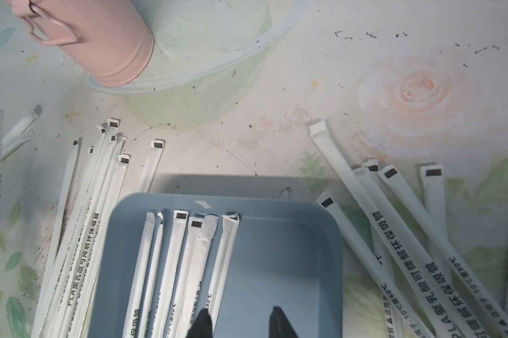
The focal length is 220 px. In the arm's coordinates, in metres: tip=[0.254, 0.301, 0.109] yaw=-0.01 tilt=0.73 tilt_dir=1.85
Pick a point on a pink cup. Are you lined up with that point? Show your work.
Pink cup: at (96, 25)
Spot straight below the gripper: (263, 283)
Offset right in the picture ≈ -0.149 m
Offset up in the picture ≈ 0.222 m
Picture right, in the arm's axes = (cos(yaw), sin(yaw)) = (cos(-0.01), sin(-0.01)) = (1.000, -0.010)
Picture up, in the arm's axes = (-sin(yaw), cos(yaw)) = (0.010, 1.000)
Move = offset right × picture right + offset up × picture up = -0.149 × (1.000, -0.010) + 0.222 × (0.010, 1.000) = (-0.147, 0.223) m
Target = tip + move = (0.254, 0.301) + (-0.147, 0.223) = (0.107, 0.524) m
Length of the move = √((-0.147)² + 0.223²) = 0.267 m
Lined up (within 0.02 m)? 0.267 ≥ 0.02, so no
